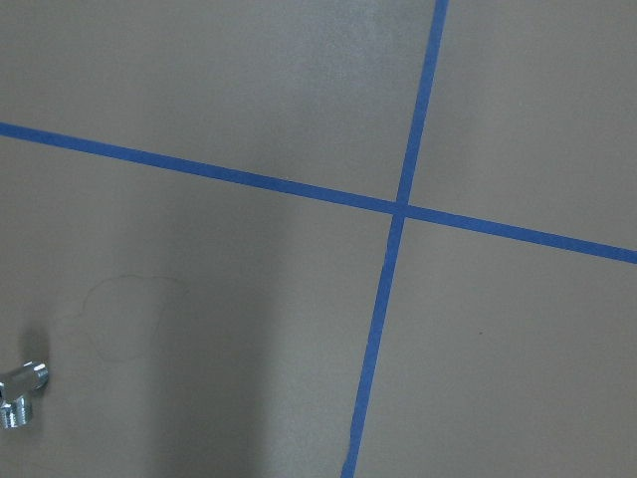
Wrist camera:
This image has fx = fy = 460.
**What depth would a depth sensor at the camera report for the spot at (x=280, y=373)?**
Depth: 14.5 inches.

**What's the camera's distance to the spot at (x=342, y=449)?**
I'd estimate 14.5 inches.

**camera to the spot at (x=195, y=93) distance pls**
Its depth is about 14.5 inches.

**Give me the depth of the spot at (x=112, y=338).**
Its depth is about 14.4 inches.

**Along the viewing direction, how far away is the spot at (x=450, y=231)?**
It's about 14.6 inches away.

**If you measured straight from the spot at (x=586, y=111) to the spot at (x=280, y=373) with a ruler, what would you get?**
Roughly 12.9 inches in a straight line.

